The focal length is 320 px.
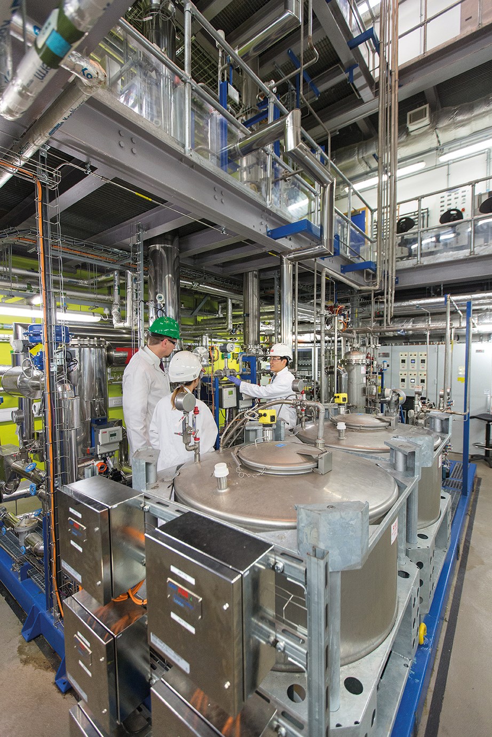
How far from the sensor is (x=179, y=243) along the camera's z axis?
11.8ft

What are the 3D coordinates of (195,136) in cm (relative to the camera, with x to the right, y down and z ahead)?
(-35, -160, 220)

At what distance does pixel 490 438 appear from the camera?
5.51m

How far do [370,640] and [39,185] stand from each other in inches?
99.2

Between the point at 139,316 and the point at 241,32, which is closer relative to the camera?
the point at 139,316

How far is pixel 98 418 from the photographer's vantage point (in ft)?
12.4

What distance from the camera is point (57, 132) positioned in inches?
62.1

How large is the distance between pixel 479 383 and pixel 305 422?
4.77m

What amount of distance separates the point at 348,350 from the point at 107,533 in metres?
5.69

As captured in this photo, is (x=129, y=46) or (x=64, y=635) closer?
(x=64, y=635)

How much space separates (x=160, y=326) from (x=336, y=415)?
5.40 feet

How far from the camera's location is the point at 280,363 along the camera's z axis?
11.4 ft

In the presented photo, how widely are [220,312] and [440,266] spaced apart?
3915 mm

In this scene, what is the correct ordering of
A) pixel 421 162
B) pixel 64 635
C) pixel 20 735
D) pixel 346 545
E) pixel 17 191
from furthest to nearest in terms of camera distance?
pixel 421 162
pixel 17 191
pixel 20 735
pixel 64 635
pixel 346 545

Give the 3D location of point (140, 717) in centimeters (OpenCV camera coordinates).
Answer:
(-39, 129, 118)

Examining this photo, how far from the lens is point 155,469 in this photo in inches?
51.1

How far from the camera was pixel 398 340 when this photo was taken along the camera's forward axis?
25.0 feet

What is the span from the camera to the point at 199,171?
2.28 m

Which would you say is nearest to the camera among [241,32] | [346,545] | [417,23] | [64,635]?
[346,545]

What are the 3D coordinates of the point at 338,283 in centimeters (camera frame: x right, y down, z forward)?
(164, -151, 567)

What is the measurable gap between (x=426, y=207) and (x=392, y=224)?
408 cm

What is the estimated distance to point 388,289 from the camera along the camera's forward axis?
16.5ft

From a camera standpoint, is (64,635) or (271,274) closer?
(64,635)
